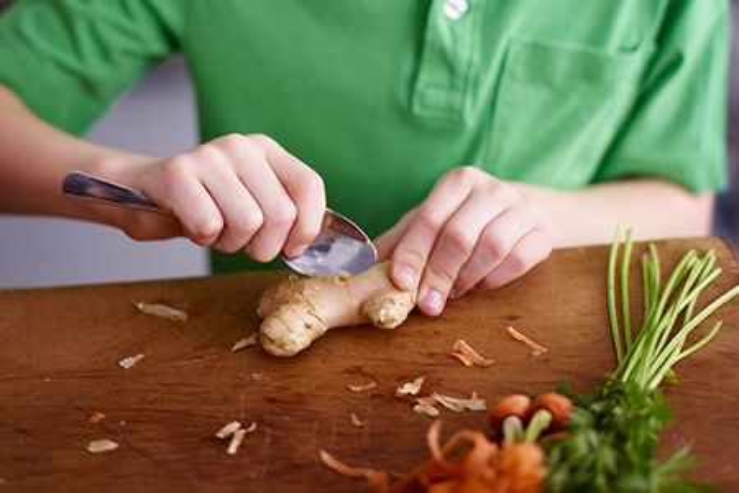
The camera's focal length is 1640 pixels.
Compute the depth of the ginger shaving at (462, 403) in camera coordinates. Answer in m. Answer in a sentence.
The camera's distance to the ginger shaving at (462, 403) comes out to 0.926 meters.

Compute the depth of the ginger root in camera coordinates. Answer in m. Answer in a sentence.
The camera's distance to the ginger root comes out to 0.984 meters.

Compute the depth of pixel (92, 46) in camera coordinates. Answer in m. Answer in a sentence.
The camera's distance to pixel (92, 46) comes out to 1.204 meters.

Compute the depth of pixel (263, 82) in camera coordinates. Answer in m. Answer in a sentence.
The camera's distance to pixel (263, 82) comes out to 1.194 meters.

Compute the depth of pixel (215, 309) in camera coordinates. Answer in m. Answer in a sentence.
The camera's distance to pixel (215, 309) comes out to 1.020 meters.

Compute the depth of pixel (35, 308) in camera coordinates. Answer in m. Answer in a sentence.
The camera's distance to pixel (35, 308) comes out to 1.024 meters.

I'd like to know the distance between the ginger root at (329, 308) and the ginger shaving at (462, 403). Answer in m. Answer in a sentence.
Going straight from the ginger root at (329, 308) to the ginger shaving at (462, 403) covers 0.109 meters.

